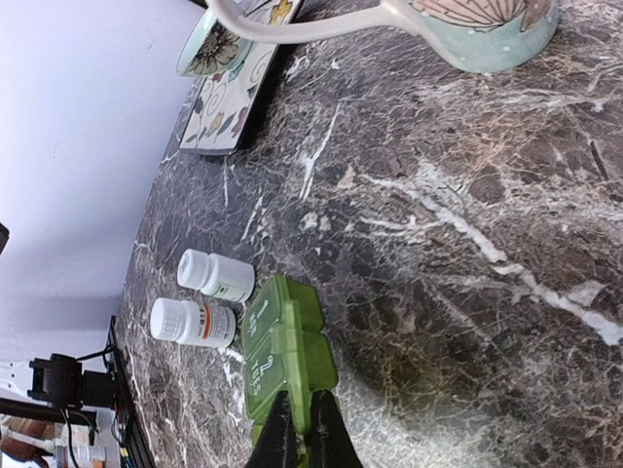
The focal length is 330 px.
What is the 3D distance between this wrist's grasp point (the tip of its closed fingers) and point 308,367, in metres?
0.023

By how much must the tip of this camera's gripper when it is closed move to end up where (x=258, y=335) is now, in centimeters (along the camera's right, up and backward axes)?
(-1.9, 0.9, -4.5)

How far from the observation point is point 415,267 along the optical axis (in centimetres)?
14.3

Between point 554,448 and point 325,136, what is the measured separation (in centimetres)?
21.0

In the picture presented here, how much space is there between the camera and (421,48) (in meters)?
0.169

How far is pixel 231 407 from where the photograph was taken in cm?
22.0

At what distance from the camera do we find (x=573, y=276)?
0.089 metres

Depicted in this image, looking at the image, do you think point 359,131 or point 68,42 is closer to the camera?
point 359,131

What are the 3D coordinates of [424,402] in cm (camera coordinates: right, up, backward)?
(5.1, -6.9, -12.0)

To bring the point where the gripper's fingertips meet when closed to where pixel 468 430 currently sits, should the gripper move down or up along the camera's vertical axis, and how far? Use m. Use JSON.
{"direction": "down", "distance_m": 0.023}

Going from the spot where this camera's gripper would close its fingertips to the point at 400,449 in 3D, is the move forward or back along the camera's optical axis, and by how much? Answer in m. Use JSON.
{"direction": "forward", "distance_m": 0.026}

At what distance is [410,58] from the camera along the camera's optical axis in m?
0.173

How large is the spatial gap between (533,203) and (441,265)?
0.047 m

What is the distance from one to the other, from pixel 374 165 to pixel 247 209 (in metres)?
0.127

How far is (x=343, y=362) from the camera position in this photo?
15.8 cm

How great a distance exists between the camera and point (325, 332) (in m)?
0.173

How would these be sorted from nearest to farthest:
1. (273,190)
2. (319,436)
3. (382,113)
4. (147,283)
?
1. (319,436)
2. (382,113)
3. (273,190)
4. (147,283)

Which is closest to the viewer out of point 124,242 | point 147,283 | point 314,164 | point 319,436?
point 319,436

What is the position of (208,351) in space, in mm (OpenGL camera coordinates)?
(-79, -99, -265)

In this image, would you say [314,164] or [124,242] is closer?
[314,164]

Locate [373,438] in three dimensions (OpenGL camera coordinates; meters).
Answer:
(0.033, -0.093, -0.132)

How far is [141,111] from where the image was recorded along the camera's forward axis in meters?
0.592

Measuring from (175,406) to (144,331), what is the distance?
0.161 meters

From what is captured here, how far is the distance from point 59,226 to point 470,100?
0.692 meters

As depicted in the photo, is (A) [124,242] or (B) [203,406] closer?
(B) [203,406]

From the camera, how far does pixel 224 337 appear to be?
0.764 feet

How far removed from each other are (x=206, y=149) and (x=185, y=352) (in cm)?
20.9
